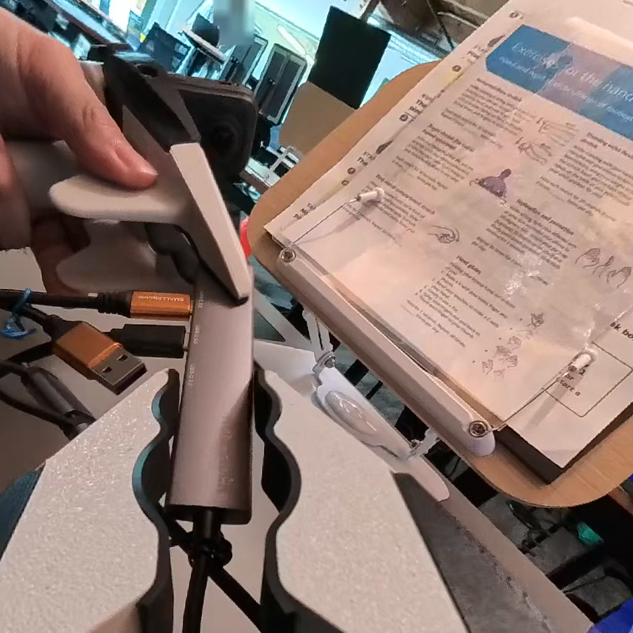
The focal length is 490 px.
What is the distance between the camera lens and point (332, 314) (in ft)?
1.292

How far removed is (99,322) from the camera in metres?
0.348

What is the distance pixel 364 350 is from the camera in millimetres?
381

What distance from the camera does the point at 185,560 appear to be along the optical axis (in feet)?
0.689

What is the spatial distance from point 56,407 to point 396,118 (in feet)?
1.337

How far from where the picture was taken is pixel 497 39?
50.0 cm

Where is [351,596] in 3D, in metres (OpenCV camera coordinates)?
(0.005, 0.040, 0.066)

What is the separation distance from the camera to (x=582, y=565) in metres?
1.664

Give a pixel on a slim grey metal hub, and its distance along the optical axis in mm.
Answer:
[215,421], 130 mm

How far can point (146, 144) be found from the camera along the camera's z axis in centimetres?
19.7

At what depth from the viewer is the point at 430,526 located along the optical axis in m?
0.082

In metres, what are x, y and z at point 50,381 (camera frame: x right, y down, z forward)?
(-0.091, 0.022, 0.152)
